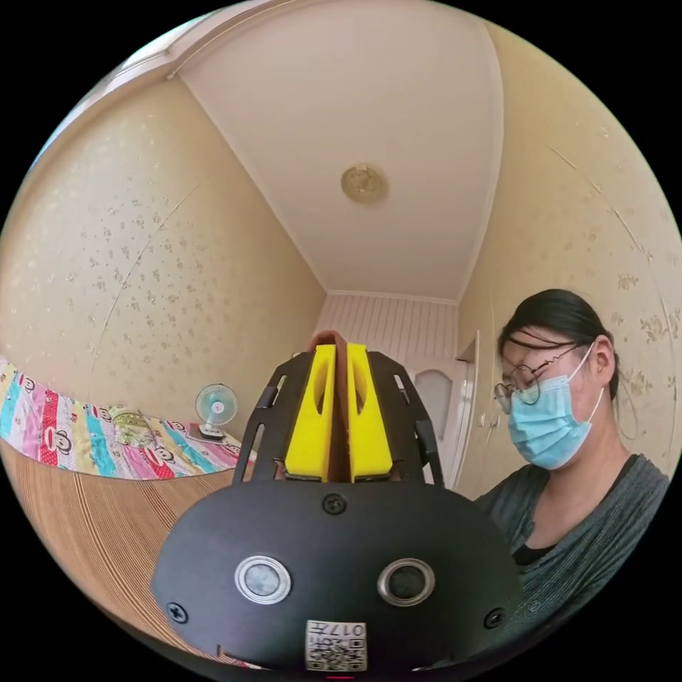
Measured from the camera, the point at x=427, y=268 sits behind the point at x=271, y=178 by 1.01 m.
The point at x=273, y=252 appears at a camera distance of 2.30 m.
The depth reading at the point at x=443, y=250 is 2.24 m.
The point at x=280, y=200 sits 1.95 m from the camera.
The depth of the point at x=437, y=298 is 3.25 m.
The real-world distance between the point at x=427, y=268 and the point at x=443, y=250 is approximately 0.43 m.
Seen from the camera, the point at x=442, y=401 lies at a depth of 2.65 m.
